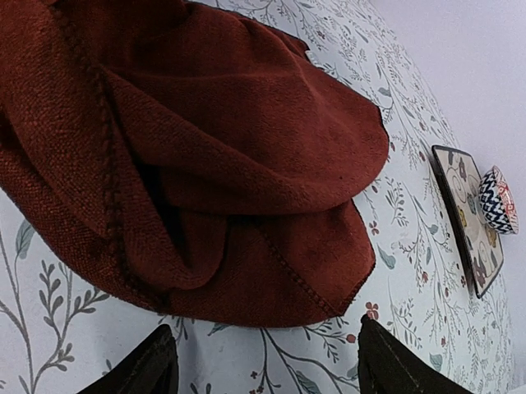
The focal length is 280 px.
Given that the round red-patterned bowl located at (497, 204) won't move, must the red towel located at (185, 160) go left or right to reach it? Right.
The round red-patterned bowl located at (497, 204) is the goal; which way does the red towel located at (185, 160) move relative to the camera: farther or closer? Farther.
